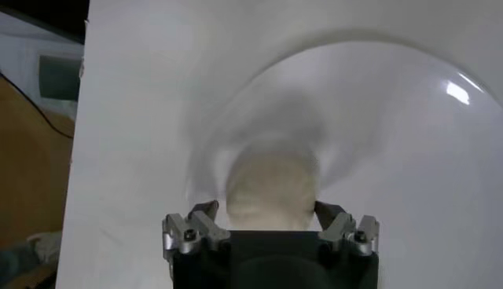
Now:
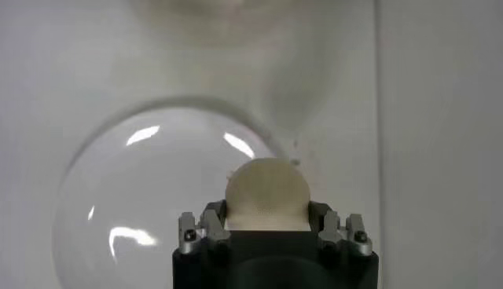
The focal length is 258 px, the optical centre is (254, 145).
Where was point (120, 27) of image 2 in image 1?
out of view
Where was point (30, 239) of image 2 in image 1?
[151, 224]
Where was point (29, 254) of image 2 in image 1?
[150, 243]
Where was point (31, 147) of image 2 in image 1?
[159, 106]
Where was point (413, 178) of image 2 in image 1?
out of view
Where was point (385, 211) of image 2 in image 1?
out of view
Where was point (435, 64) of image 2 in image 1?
out of view
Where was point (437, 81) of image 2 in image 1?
out of view
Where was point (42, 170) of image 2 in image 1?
[169, 137]
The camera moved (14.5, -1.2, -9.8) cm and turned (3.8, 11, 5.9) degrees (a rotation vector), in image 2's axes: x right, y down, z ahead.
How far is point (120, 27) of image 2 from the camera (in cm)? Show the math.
Same point in image 1: out of view, so can't triangulate
Estimated depth ~ 35.7 cm
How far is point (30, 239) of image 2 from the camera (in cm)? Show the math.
Same point in image 1: (151, 224)
Lens distortion: small
Without the rotation = (151, 224) rotated by (-3.8, -11, -5.9) degrees = (96, 267)
Disparity in x = 96 - 30 = 66 px
Pixels from centre = 96 - 254 = -158 px
Depth = (focal length * move right - pixels from centre * move ahead) / disparity = (258 * 14.5 - (-158) * (-9.8)) / 66 = (3741 - 1548.4) / 66 = 2192.6 / 66 = 33.2 cm
